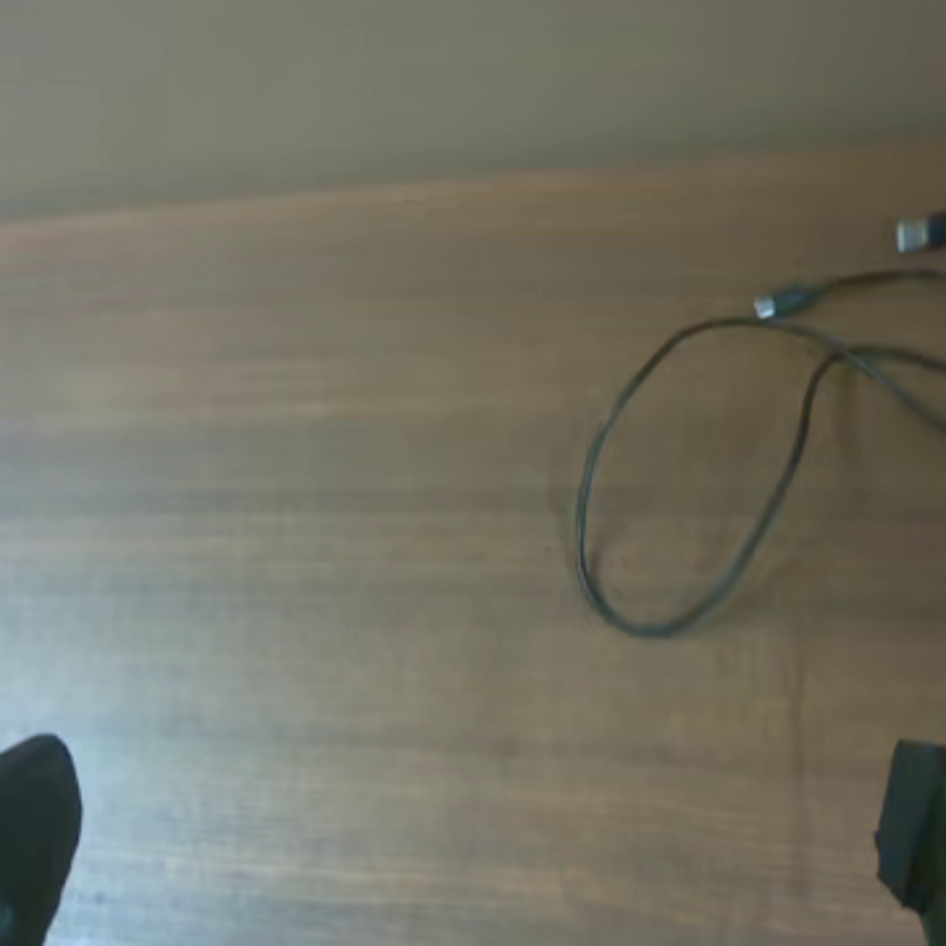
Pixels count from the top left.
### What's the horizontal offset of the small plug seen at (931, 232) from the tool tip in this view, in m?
right by 0.211 m

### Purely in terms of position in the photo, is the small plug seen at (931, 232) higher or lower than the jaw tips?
higher

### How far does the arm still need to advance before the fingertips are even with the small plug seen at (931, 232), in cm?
around 35.3 cm

